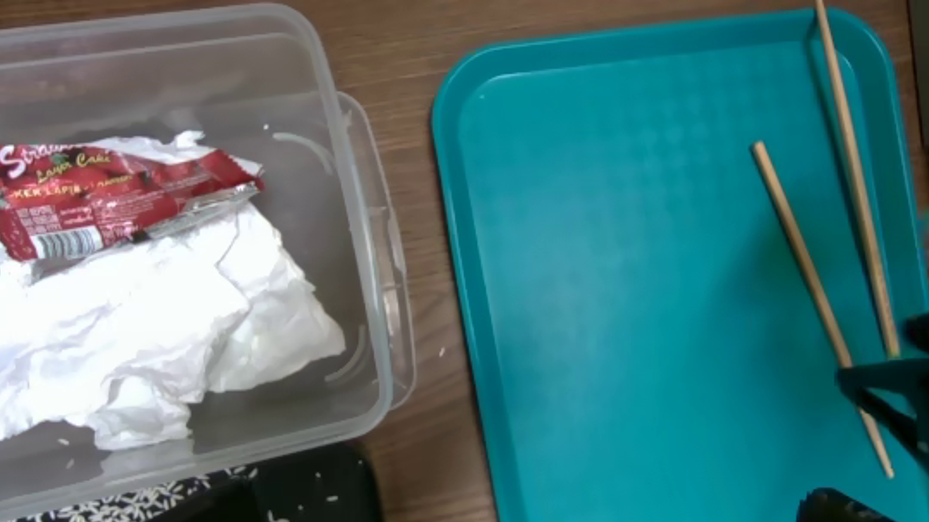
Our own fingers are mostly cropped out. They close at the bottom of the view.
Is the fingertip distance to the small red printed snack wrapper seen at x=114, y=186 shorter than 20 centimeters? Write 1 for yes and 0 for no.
0
